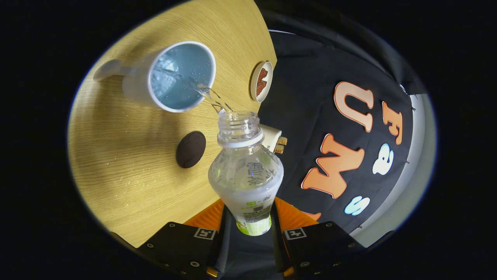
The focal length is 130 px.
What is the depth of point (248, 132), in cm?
7.6
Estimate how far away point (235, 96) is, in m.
0.401
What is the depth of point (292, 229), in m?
0.067
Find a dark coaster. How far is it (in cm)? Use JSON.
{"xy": [190, 149], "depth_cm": 28.9}
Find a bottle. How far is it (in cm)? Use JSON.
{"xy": [245, 170], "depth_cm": 8.2}
